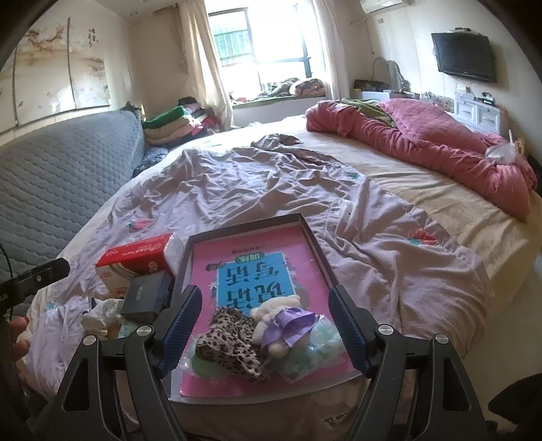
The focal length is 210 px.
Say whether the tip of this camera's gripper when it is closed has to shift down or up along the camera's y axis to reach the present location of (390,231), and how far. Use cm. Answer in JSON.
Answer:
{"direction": "up", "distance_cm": 3.8}

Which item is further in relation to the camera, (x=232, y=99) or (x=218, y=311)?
(x=232, y=99)

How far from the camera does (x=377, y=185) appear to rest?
0.454 metres

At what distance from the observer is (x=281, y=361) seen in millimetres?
176

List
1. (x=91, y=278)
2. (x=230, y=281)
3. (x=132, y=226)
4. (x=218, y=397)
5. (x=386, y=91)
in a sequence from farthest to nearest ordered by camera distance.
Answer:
(x=386, y=91), (x=132, y=226), (x=91, y=278), (x=230, y=281), (x=218, y=397)

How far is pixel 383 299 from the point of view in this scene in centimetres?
23.6

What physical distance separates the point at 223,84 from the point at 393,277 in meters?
2.701

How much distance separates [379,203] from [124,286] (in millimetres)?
529

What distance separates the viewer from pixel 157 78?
191.9 cm

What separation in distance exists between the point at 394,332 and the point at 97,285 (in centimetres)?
53.1

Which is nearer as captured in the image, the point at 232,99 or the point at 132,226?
the point at 132,226

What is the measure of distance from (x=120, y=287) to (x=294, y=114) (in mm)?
3029

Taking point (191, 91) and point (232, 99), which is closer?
point (191, 91)

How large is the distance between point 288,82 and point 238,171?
2.877 meters

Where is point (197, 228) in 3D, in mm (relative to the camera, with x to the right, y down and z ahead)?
(-164, -10, 473)

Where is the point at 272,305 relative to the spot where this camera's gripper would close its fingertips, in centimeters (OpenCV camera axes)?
(0.6, 4.7, 10.2)

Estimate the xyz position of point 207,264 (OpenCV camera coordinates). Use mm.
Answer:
(-104, 55, 355)

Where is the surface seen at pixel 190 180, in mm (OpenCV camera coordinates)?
(-270, -183, 694)

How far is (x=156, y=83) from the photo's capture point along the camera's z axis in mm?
1961

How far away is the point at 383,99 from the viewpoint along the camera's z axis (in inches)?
74.22

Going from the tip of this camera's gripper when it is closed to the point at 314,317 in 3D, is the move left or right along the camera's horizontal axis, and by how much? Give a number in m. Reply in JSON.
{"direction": "right", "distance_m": 0.043}

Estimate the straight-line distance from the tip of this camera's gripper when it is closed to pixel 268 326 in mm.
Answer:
88

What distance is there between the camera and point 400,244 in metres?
0.288

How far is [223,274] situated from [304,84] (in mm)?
3077

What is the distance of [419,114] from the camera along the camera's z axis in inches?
25.20

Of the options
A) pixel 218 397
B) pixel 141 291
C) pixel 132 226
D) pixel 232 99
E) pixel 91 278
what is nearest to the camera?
pixel 218 397

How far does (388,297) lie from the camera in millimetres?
235
